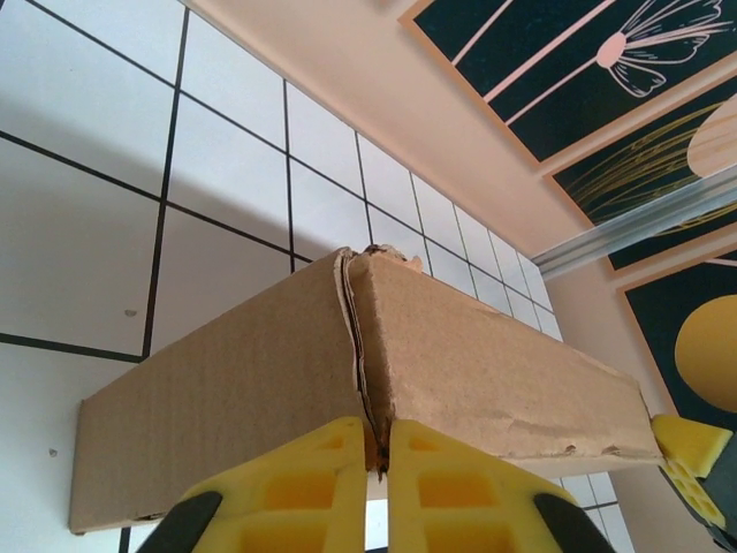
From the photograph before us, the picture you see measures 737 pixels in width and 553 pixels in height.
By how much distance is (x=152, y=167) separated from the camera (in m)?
0.277

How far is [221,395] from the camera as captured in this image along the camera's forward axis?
0.422ft

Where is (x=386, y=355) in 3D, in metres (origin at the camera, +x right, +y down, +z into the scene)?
(0.004, 0.017, 0.101)

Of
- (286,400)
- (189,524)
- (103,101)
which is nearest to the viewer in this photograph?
(189,524)

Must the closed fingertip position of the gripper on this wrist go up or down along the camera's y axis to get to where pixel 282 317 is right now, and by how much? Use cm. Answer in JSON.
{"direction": "up", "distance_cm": 2.4}

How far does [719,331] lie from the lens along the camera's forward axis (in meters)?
0.695

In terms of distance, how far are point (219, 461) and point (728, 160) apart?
34.29 inches

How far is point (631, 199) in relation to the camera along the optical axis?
766 millimetres

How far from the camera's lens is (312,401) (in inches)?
4.15

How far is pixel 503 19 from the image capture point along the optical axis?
0.453 m

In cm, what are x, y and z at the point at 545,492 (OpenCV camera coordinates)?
(2.6, 3.1, 6.5)

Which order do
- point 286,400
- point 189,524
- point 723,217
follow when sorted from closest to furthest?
1. point 189,524
2. point 286,400
3. point 723,217

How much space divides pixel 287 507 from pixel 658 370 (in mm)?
823

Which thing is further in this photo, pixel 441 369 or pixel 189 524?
pixel 441 369

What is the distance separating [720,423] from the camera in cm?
65.8

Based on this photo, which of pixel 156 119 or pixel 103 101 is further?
pixel 156 119

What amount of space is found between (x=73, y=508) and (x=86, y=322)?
80 mm

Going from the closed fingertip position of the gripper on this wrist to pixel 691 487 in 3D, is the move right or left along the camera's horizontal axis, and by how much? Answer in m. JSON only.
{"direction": "right", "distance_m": 0.194}

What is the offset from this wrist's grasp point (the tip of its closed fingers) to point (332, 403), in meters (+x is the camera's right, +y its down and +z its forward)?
(-0.009, -0.006, 0.008)

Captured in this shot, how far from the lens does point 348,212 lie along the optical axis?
1.390 ft

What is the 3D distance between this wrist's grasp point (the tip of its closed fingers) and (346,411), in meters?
0.009

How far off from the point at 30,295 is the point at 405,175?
0.429 meters

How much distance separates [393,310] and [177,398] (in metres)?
0.080

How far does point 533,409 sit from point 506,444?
0.091 feet

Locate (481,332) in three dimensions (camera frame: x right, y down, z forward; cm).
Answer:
(3.6, 1.7, 14.2)

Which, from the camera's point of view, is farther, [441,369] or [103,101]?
[103,101]

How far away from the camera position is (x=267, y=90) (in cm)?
40.4
